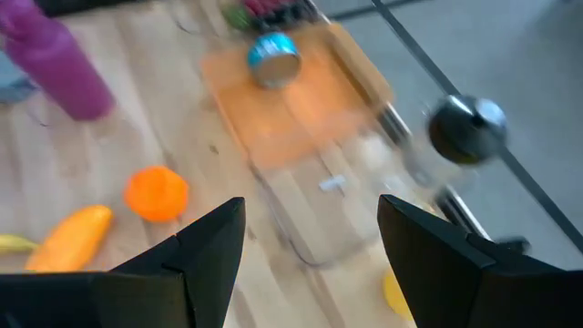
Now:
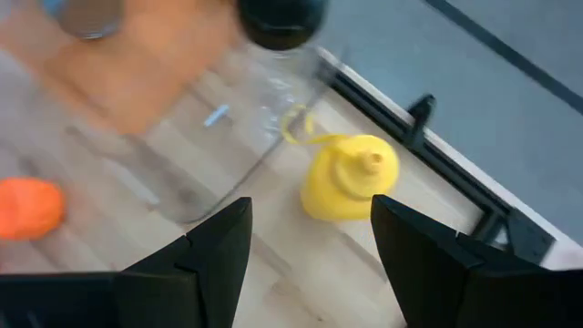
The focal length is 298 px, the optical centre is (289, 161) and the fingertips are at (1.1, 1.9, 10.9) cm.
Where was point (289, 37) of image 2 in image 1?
[464, 157]
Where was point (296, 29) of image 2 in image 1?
[472, 155]
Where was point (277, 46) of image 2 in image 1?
[450, 157]
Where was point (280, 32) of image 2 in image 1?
[463, 152]
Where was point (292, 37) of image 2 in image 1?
[466, 158]
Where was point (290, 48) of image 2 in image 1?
[457, 162]
